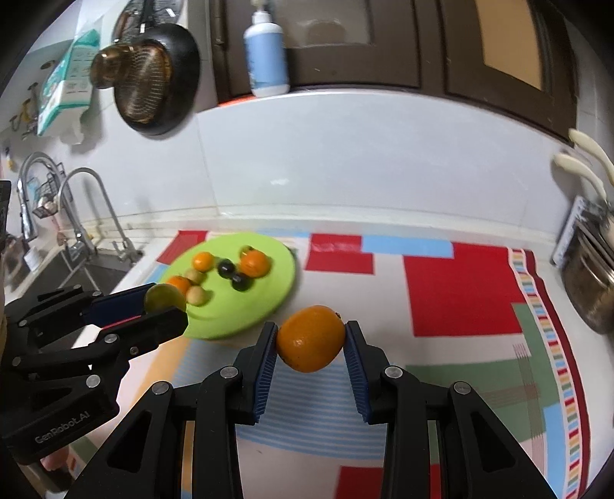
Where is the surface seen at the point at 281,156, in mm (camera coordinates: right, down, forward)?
(-46, -167, 336)

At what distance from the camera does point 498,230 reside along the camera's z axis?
12.52 inches

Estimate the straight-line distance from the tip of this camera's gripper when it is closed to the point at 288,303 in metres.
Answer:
0.173

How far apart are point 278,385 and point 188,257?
0.883ft

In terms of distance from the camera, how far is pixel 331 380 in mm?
214

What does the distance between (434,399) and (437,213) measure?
0.351 metres

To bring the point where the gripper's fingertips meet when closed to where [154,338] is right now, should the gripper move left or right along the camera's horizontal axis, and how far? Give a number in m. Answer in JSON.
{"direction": "left", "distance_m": 0.084}

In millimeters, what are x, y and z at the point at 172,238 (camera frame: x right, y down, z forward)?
(-308, -56, 461)

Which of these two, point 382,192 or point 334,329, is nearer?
point 334,329

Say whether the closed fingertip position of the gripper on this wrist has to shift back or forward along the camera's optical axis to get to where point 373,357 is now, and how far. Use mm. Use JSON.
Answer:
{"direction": "back", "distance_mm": 43}

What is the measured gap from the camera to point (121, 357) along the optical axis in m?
0.080

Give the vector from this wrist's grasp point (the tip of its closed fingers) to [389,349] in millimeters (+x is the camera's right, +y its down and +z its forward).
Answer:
(84, 56, 105)

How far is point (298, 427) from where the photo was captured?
17.8 centimetres

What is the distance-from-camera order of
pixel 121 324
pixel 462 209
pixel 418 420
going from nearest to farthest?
pixel 418 420
pixel 121 324
pixel 462 209

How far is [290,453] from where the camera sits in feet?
0.516

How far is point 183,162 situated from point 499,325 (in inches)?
22.53

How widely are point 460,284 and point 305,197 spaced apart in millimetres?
278

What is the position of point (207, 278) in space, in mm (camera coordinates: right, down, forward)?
(-159, 22, 340)

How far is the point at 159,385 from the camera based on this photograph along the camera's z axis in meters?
0.063

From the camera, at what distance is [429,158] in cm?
29.1

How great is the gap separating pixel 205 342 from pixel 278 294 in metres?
0.110

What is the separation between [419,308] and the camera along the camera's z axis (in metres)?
0.273

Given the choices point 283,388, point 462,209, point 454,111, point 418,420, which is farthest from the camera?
point 462,209

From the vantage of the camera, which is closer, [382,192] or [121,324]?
[121,324]

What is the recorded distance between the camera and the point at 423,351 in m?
0.226

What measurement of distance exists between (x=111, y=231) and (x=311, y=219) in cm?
61.1

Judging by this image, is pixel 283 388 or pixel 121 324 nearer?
pixel 121 324
